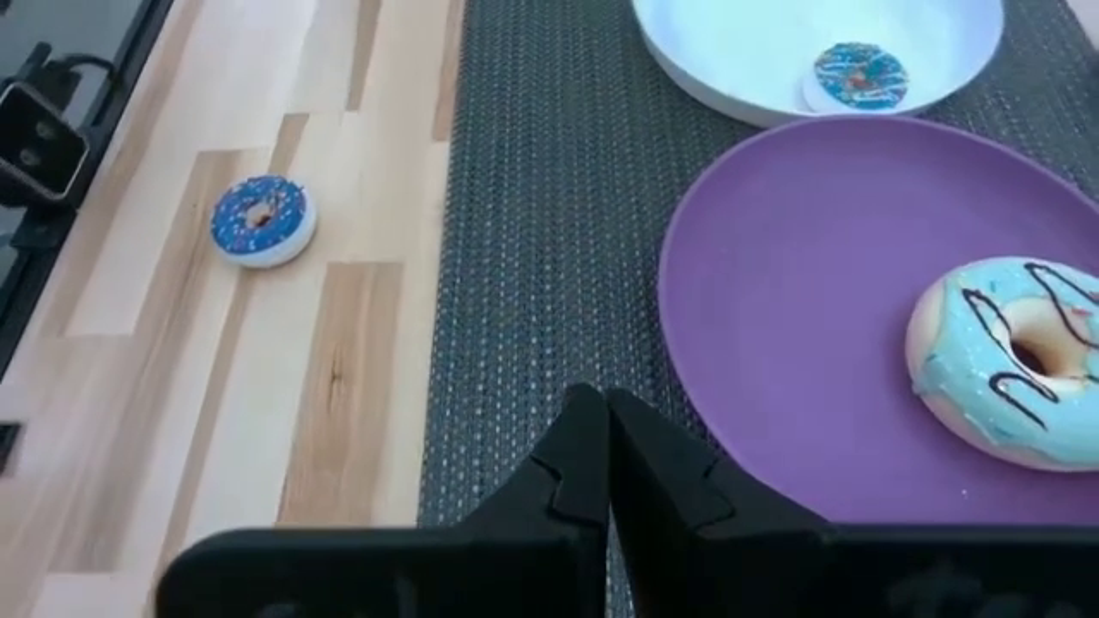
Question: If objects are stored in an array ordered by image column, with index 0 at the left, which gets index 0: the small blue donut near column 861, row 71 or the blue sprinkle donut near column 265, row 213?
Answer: the blue sprinkle donut

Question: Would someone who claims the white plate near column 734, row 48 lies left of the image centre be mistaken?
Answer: yes

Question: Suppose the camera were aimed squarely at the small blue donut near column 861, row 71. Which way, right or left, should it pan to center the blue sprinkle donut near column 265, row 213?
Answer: left

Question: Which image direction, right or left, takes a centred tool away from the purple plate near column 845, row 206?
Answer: left

